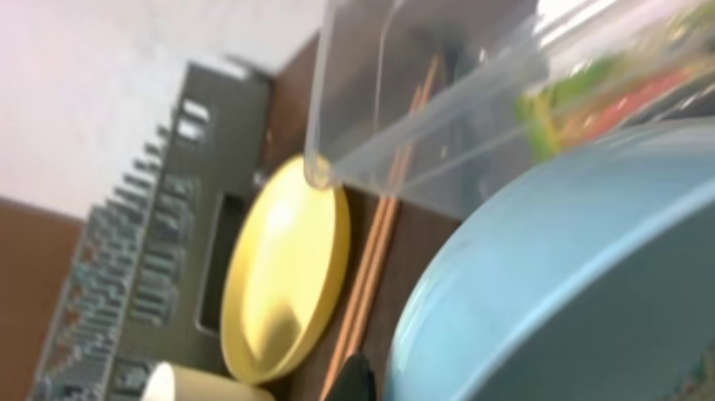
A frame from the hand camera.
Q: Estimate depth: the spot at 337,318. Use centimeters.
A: About 36.7 cm.
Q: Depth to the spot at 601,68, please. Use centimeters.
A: About 21.1 cm.
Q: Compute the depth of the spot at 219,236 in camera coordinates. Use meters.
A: About 0.556 m.
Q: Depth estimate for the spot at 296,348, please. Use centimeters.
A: About 36.5 cm.
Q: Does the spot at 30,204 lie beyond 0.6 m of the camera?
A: Yes.
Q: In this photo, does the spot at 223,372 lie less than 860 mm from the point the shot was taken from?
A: Yes.
